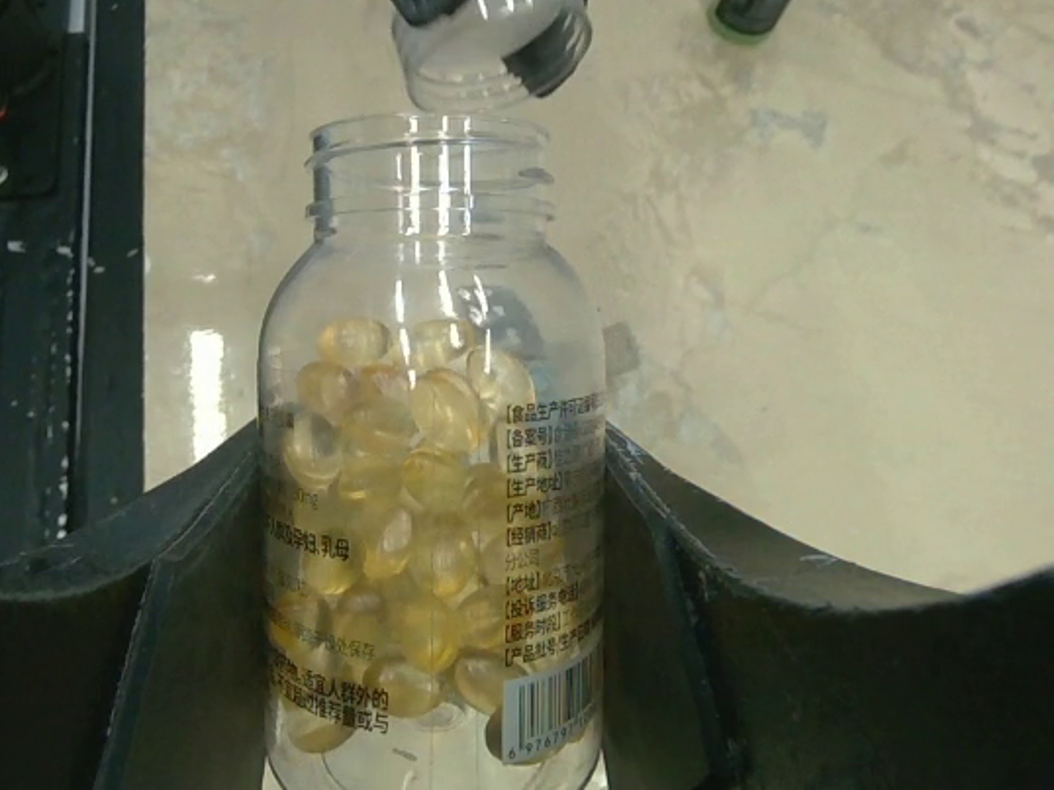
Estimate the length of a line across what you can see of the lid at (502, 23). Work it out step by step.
Real span: about 3.8 cm
Opposite edges: (398, 52), (583, 2)
Apparent span = sqrt((583 - 398)^2 + (52 - 2)^2) = 192 px
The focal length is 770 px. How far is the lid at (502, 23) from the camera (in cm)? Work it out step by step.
Depth = focal length * real span / apparent span = 770 * 3.8 / 192 = 15.2 cm
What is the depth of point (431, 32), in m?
0.143
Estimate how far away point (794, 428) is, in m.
0.453
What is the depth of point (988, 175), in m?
0.526
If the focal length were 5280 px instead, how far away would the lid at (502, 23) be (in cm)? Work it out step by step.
Depth = focal length * real span / apparent span = 5280 * 3.8 / 192 = 104.5 cm
